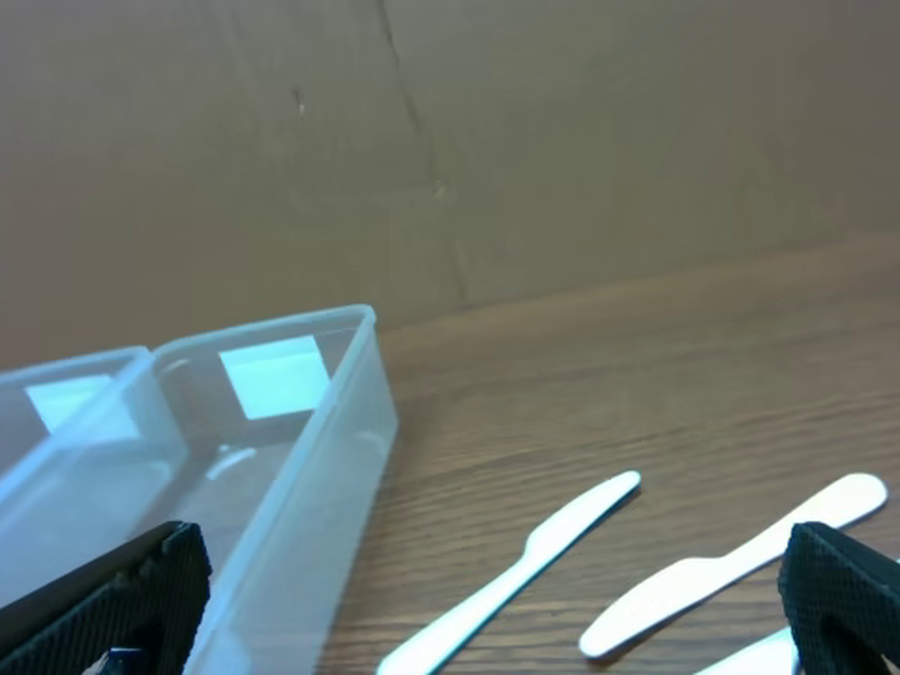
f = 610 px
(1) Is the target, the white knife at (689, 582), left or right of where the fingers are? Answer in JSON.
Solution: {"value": "right"}
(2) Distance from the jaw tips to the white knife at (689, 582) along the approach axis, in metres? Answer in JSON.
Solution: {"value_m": 0.145}
